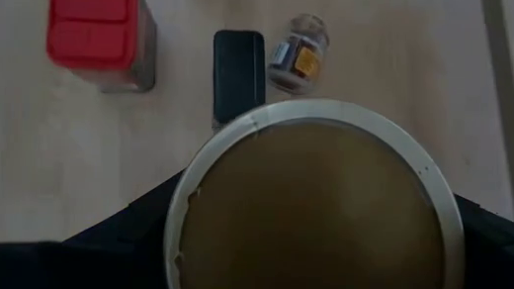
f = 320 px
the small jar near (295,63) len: 6.5 cm
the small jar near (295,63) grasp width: 3.7 cm
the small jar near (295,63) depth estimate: 24.3 cm
